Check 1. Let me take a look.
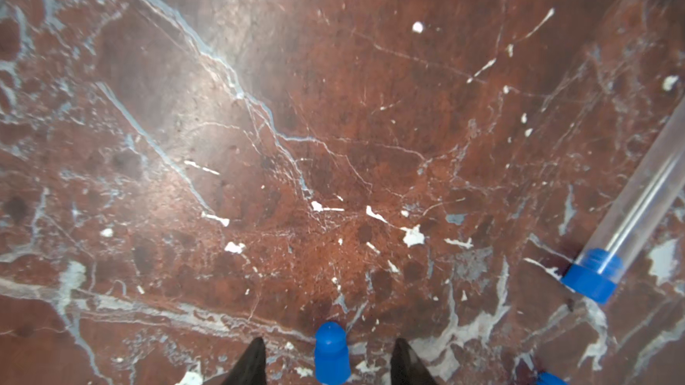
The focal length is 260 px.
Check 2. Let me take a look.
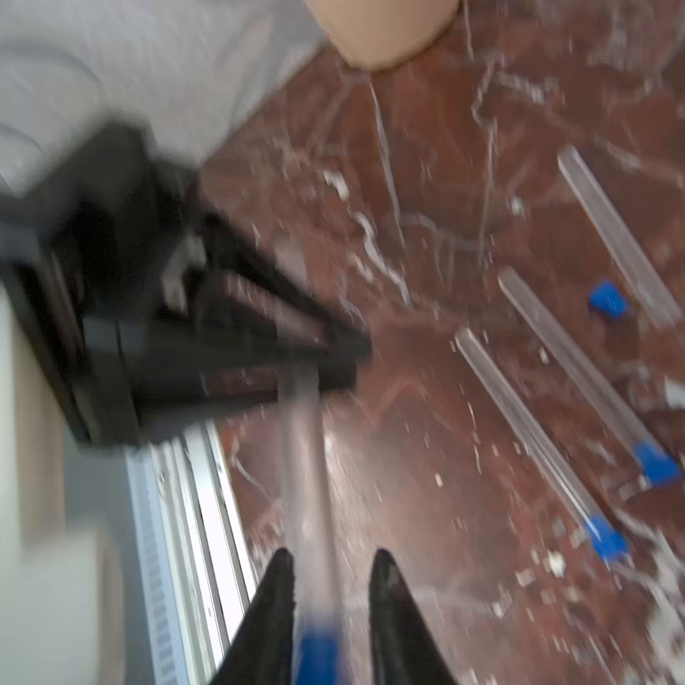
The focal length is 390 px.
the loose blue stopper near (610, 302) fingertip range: 26.4 centimeters
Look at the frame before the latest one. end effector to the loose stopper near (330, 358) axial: 1.3 centimeters
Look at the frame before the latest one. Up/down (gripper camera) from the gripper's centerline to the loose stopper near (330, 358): down
